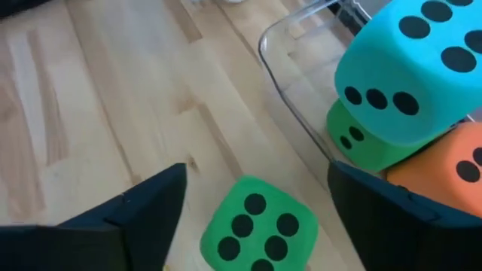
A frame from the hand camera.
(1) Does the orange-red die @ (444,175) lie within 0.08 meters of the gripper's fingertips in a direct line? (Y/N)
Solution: N.
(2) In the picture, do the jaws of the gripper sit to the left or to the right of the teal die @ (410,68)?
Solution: Left.
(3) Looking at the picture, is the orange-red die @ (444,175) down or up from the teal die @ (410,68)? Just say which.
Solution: Down.
